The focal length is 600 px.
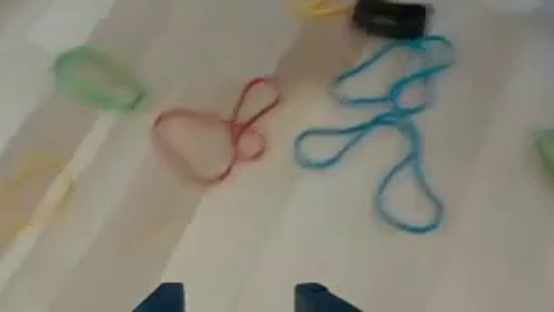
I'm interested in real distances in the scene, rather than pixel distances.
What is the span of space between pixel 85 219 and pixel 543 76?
0.307 meters

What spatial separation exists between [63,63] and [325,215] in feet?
0.719

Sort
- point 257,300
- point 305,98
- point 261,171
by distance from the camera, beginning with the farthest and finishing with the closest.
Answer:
point 305,98
point 261,171
point 257,300

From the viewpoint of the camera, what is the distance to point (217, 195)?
36.4cm

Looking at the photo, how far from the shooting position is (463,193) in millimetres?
371

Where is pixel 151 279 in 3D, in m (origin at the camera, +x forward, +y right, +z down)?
(0.332, -0.073, 0.071)

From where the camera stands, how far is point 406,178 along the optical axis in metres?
0.375

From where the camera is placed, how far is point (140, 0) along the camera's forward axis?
0.457 meters

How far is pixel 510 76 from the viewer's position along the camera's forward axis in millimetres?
422

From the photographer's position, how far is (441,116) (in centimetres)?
40.2

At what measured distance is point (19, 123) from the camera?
15.37 inches

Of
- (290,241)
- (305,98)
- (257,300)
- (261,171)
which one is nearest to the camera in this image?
(257,300)

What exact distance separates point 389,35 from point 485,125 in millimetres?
89

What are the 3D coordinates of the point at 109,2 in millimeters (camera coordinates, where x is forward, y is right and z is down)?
(456, -131, -119)

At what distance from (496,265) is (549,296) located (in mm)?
29

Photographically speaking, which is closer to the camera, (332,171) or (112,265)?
(112,265)

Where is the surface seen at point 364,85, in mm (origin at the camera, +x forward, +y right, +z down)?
(415, 55, -46)

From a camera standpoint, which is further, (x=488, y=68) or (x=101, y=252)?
(x=488, y=68)

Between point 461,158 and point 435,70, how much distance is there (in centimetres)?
6.9

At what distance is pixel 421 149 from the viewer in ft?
1.272

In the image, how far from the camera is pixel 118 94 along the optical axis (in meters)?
0.407

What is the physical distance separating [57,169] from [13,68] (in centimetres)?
10.1

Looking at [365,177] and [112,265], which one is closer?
[112,265]
